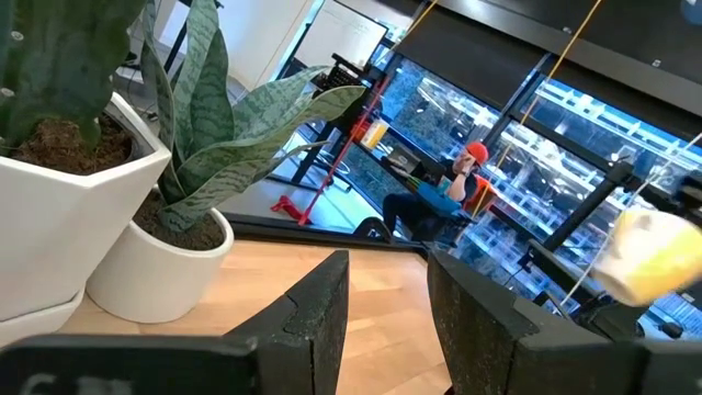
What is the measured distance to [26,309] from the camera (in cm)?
19.8

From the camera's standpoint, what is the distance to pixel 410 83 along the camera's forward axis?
3.656m

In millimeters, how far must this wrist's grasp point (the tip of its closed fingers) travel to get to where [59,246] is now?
179

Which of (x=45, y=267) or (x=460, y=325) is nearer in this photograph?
(x=460, y=325)

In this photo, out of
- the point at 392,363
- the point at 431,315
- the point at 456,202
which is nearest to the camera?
the point at 392,363

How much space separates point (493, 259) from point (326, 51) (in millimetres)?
2596

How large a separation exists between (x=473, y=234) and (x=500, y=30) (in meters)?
1.845

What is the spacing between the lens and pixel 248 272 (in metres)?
0.402

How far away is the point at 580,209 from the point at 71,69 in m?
1.446

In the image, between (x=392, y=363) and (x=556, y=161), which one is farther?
(x=556, y=161)

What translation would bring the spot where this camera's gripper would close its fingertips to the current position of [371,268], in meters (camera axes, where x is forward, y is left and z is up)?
(0.508, -0.019, -0.098)

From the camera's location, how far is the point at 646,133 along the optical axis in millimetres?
2609

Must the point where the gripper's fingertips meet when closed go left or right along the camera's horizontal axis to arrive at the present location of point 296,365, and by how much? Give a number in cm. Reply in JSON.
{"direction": "left", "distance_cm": 1.8}

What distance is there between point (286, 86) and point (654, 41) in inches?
130.14

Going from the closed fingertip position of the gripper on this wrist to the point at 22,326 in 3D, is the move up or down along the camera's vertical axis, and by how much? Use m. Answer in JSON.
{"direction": "down", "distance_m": 0.054}

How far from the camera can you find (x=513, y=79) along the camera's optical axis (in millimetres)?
3108

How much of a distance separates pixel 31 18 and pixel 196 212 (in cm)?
14.9

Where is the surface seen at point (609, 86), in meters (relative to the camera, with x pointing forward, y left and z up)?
(2.732, -1.984, 0.892)

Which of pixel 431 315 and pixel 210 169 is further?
pixel 431 315

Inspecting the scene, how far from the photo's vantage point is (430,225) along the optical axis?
2.306 meters

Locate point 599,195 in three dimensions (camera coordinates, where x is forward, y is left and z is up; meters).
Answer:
(1.230, -0.857, 0.017)

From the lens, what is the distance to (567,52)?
9.229 ft

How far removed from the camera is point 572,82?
2.874 metres

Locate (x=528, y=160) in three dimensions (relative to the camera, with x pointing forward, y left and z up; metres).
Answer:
(3.055, -1.503, 0.346)

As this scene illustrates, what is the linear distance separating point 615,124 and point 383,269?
9.659 ft

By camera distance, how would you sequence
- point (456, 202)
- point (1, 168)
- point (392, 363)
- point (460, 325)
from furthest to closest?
point (456, 202)
point (392, 363)
point (1, 168)
point (460, 325)

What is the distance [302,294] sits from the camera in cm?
7.4
